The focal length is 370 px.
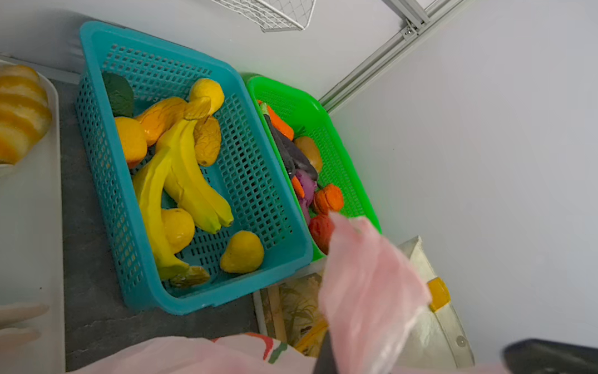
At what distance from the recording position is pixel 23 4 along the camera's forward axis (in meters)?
0.464

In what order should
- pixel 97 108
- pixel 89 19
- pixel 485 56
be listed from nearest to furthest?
pixel 97 108
pixel 89 19
pixel 485 56

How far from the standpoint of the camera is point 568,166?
2.097 ft

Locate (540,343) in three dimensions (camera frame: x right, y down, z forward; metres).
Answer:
(0.089, 0.053, 0.136)

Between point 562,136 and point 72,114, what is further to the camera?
point 562,136

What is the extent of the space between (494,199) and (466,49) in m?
0.301

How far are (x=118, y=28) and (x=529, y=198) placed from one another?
73.4cm

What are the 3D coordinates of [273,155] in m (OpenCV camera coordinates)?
(-0.038, -0.051, 0.623)

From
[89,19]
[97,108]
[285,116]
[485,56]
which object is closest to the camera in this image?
[97,108]

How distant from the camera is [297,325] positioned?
0.555 m

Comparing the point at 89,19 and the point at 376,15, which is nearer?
the point at 89,19

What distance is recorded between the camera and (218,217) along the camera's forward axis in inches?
21.99

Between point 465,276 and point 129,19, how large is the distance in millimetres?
726

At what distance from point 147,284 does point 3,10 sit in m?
0.356

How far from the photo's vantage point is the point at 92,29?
469 mm

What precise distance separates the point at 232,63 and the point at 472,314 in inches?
25.60

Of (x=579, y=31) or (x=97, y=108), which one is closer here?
(x=97, y=108)

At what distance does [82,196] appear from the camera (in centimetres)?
48.6

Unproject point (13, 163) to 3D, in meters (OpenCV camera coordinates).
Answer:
(-0.296, -0.027, 0.432)

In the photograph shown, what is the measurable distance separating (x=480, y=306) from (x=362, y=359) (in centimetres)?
76.9

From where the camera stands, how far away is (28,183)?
445mm

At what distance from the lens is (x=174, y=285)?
1.680 ft

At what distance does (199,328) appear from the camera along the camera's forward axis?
0.521m
